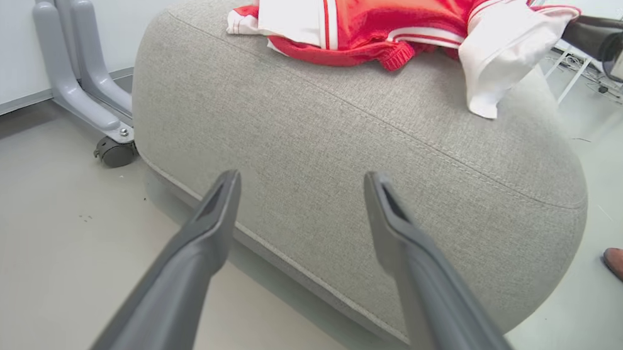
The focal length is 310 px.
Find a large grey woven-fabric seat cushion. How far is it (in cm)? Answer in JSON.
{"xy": [331, 137], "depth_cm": 29.3}
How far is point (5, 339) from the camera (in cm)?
34.4
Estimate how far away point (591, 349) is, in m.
0.542
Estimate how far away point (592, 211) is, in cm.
93.8
